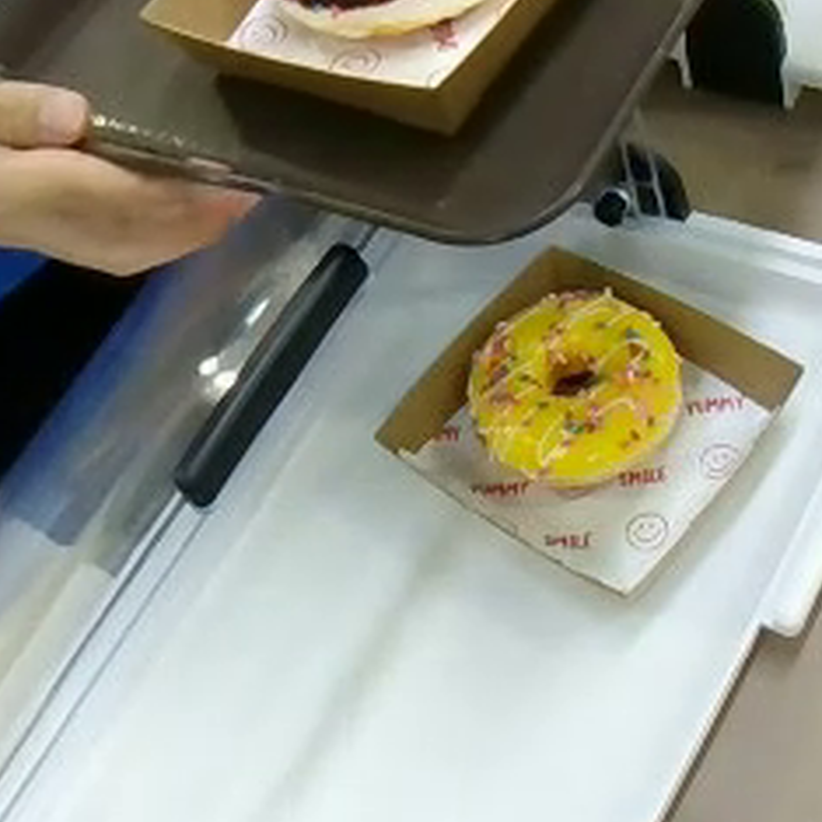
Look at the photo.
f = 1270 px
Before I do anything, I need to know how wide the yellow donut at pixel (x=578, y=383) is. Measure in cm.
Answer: 9.1 cm
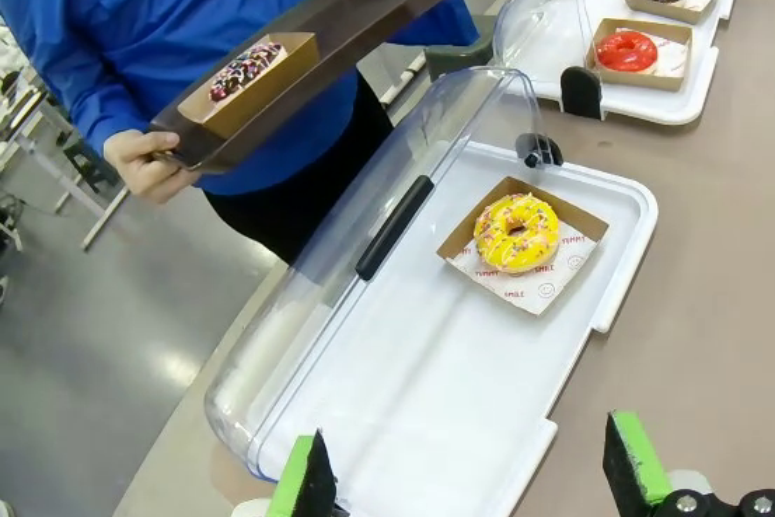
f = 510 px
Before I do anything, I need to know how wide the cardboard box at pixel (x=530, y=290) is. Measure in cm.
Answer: 13.7 cm
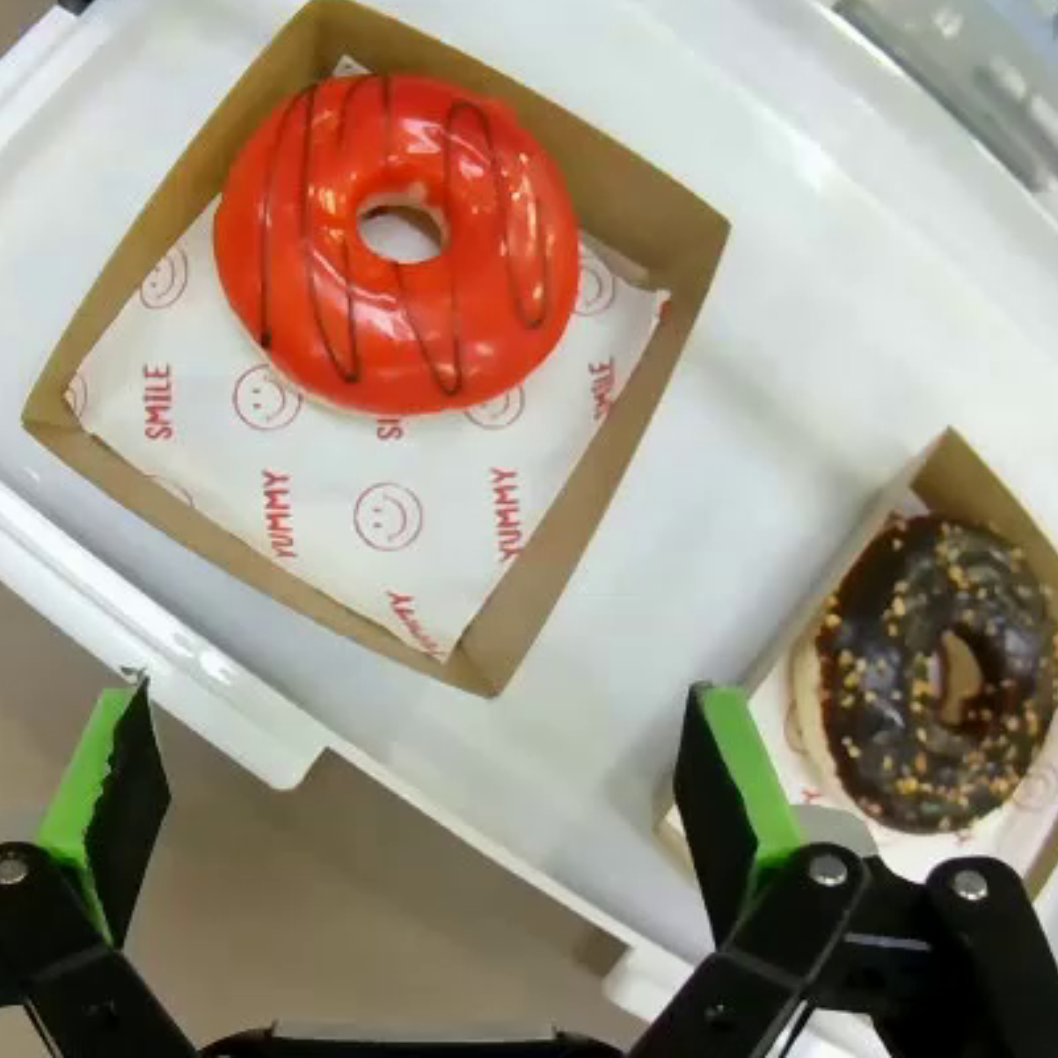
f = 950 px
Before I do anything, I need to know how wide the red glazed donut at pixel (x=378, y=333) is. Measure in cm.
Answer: 9.0 cm
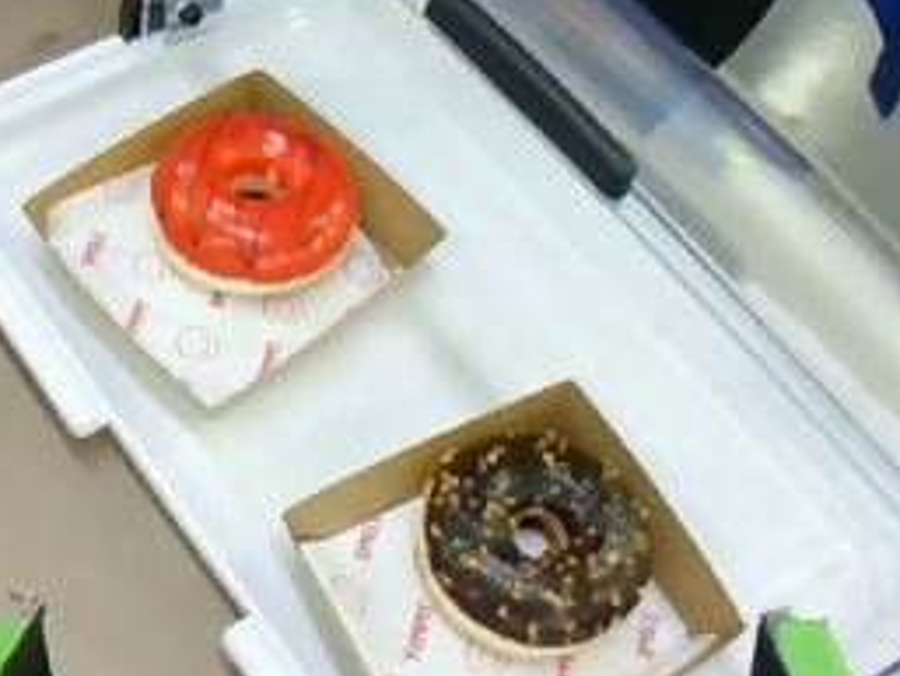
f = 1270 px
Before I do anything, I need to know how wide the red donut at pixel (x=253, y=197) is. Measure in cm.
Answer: 8.7 cm
